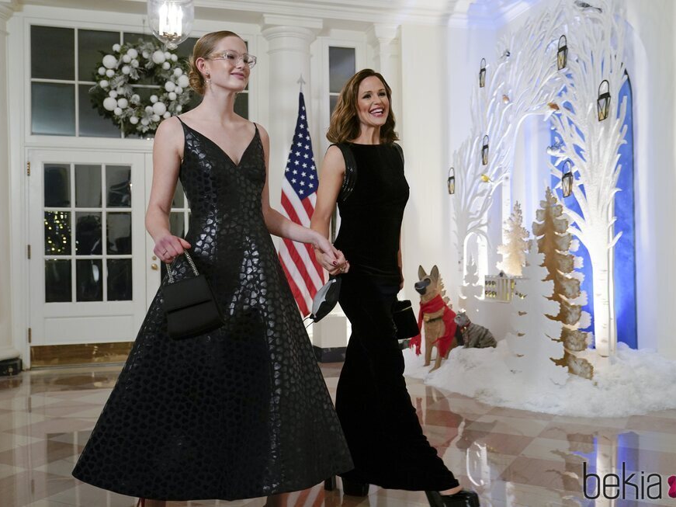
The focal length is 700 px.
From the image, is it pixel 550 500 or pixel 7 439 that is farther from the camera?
pixel 7 439

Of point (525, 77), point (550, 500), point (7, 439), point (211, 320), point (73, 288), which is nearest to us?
point (211, 320)

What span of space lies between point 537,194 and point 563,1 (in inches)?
86.8

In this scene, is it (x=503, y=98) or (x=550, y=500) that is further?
(x=503, y=98)

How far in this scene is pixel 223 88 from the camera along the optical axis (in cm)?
207

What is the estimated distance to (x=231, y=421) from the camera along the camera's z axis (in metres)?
1.89

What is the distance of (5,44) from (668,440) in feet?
19.6

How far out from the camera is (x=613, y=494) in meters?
2.69

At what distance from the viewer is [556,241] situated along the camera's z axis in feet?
14.9

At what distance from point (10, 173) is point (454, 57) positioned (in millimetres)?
4290

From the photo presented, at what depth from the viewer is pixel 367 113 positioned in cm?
254

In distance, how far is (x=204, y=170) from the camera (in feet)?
6.57

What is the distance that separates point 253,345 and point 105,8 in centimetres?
552

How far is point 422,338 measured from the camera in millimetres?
5856

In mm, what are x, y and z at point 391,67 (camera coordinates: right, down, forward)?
(533, -1848, 7012)

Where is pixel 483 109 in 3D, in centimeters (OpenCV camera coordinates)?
(121, -120, 583)

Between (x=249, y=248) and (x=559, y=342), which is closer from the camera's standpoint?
(x=249, y=248)

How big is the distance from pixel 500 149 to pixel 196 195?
422 cm

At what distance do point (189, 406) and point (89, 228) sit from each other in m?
5.05

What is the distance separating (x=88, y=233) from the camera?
257 inches

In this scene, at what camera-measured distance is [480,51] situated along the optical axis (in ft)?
23.1

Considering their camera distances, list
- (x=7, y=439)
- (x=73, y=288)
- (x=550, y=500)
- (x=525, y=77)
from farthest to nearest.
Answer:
(x=73, y=288)
(x=525, y=77)
(x=7, y=439)
(x=550, y=500)

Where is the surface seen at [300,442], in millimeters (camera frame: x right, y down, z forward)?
(-99, 501, 1868)
